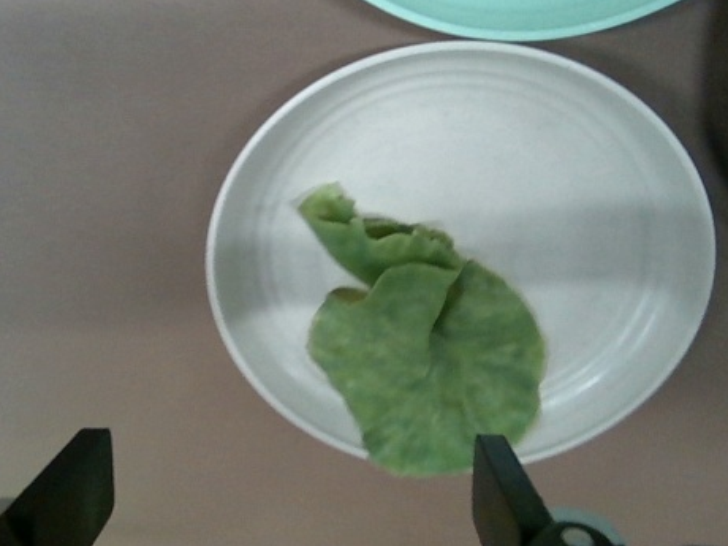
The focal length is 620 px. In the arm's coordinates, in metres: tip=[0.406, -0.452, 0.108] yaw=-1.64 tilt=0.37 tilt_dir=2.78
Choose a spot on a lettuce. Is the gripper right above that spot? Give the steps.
Lettuce: pixel (431, 348)
Spot straight below the gripper: (335, 266)
Gap right in the picture ~ 0.043 m
Gap up in the picture ~ -0.037 m
Picture right, in the arm's axes = (cos(yaw), sin(yaw)) = (cos(-1.64), sin(-1.64)) = (-0.069, -0.998)
Picture up, in the arm's axes = (-sin(yaw), cos(yaw)) = (0.998, -0.069)
Move = gap right * picture right + gap up * picture up = 0.043 * (-0.069, -0.998) + (-0.037) * (0.998, -0.069) = (-0.040, -0.040) m
New position = tip + move = (0.406, -0.452) + (-0.040, -0.040) = (0.366, -0.492) m
Length of the move = sqrt((-0.040)**2 + (-0.040)**2) = 0.057 m
Lined up (within 0.02 m)? 0.057 >= 0.02, so no
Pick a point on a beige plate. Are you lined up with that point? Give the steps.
Beige plate: pixel (581, 162)
Spot straight below the gripper: (335, 266)
Gap right in the picture ~ 0.095 m
Gap up in the picture ~ 0.049 m
Picture right, in the arm's axes = (cos(yaw), sin(yaw)) = (cos(-1.64), sin(-1.64)) = (-0.069, -0.998)
Picture up, in the arm's axes = (-sin(yaw), cos(yaw)) = (0.998, -0.069)
Move = gap right * picture right + gap up * picture up = 0.095 * (-0.069, -0.998) + 0.049 * (0.998, -0.069) = (0.042, -0.098) m
New position = tip + move = (0.406, -0.452) + (0.042, -0.098) = (0.448, -0.550) m
Length of the move = sqrt(0.042**2 + (-0.098)**2) = 0.107 m
Lined up (within 0.02 m)? 0.107 >= 0.02, so no
